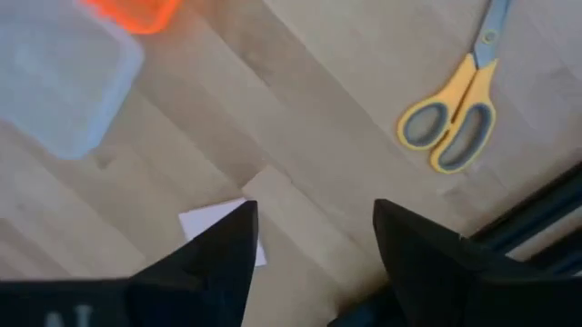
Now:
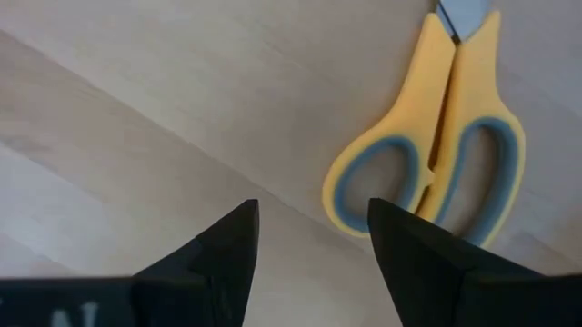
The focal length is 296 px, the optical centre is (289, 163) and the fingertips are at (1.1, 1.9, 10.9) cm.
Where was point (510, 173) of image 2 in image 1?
[485, 131]
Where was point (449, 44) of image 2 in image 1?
[473, 68]
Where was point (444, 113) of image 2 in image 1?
[464, 97]
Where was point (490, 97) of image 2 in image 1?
[485, 95]
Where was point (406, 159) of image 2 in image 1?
[441, 115]
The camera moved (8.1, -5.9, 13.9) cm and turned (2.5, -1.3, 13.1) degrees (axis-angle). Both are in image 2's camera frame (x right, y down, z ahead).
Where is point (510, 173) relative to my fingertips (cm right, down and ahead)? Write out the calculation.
Same point in image 1: (485, 131)
Lens distortion: small
With the camera's turn undone = (485, 131) rotated by (-2.5, 1.3, -13.1) degrees = (482, 99)
Disparity in y = 99 - 173 = -74 px
Pixels from centre = 99 - 163 = -64 px
Depth = (focal length · move down - pixels from centre · move ahead) / disparity = (296 · (-5.9) - (-64) · 13.9) / (-74) = (-1746.4 - (-889.6)) / (-74) = -856.8 / (-74) = 11.6 cm
Right of the camera = (x - centre x) · depth / focal length = (510 - 289) · 11.6 / 296 = 8.7 cm
Down from the camera = (y - centre y) · depth / focal length = (173 - 163) · 11.6 / 296 = 0.4 cm
From the fingertips = (right, down, depth) - fingertips = (8.7, 0.4, 11.6) - (1.1, 1.9, 10.9) = (7.6, -1.5, 0.7) cm
Between the fingers? no
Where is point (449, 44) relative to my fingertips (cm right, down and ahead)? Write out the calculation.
Same point in image 1: (473, 68)
Lens distortion: small
With the camera's turn undone = (473, 68) rotated by (-2.5, 1.3, -13.1) degrees = (454, 41)
Disparity in x = 454 - 449 = 5 px, too small to triangulate
Depth by eye ≈ 10.7 cm
Right of the camera ≈ 5.9 cm
Down from the camera ≈ -4.4 cm
From the fingertips = (right, down, depth) - fingertips = (5.9, -4.4, 10.7) - (1.1, 1.9, 10.9) = (4.8, -6.3, -0.2) cm
Between the fingers? no
